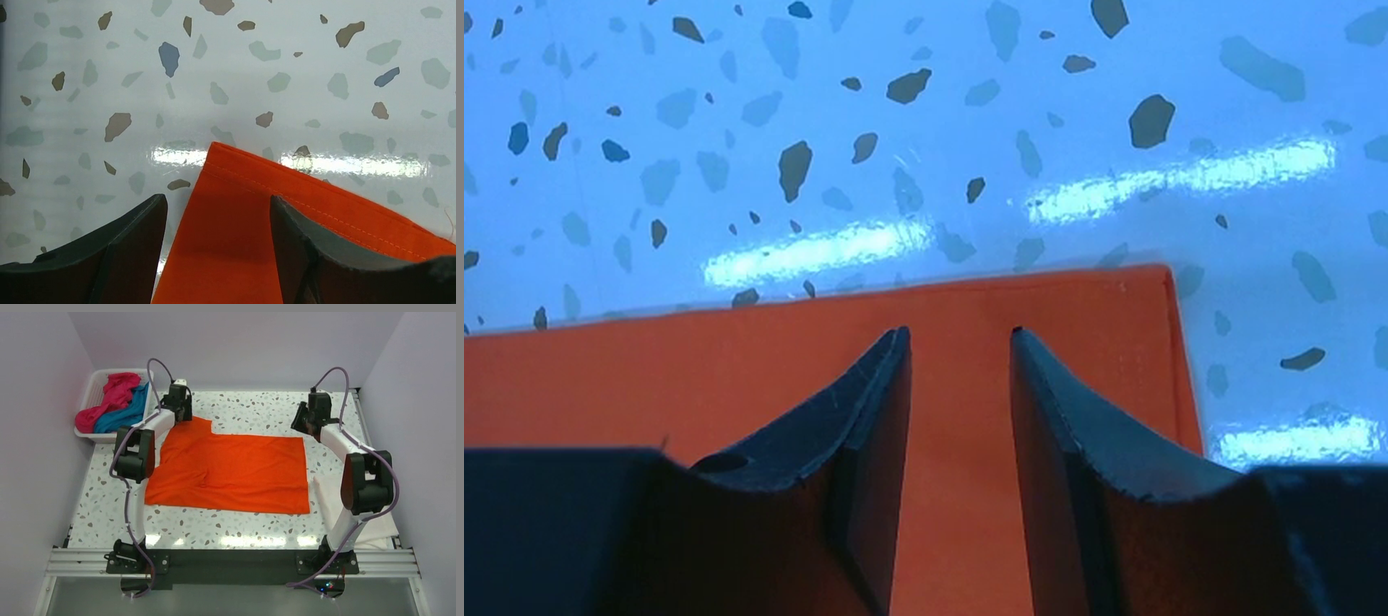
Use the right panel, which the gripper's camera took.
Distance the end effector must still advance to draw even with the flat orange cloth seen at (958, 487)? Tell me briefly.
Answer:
Something like 1.2 centimetres.
